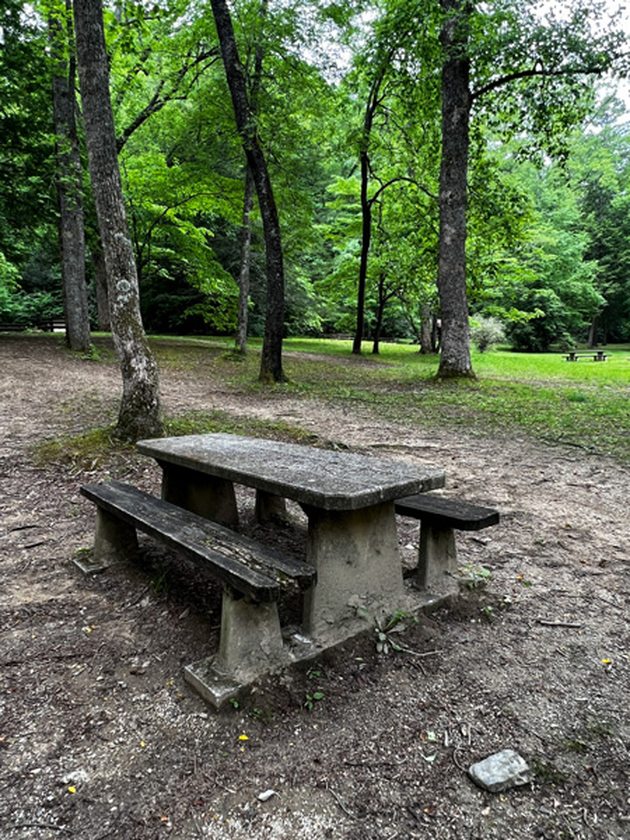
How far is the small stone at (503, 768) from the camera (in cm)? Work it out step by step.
Endpoints: (474, 783), (526, 761)
Real size ~ 18.1 cm
Size in pixels = sqrt((526 - 474)**2 + (783 - 761)**2) = 56 px
Focal length ~ 540 px
Distance = focal length * real size / size in pixels = 540 * 18.1 / 56 = 174.5 cm
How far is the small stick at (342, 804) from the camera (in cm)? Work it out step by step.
Endpoints: (325, 784), (355, 820)
Real size ~ 14.0 cm
Size in pixels = sqrt((355 - 325)**2 + (820 - 784)**2) = 47 px
Distance = focal length * real size / size in pixels = 540 * 14.0 / 47 = 160.9 cm
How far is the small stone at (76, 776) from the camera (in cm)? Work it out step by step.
Endpoints: (60, 782), (88, 774)
Real size ~ 9.2 cm
Size in pixels = sqrt((88 - 60)**2 + (782 - 774)**2) = 29 px
Distance = focal length * real size / size in pixels = 540 * 9.2 / 29 = 171.3 cm
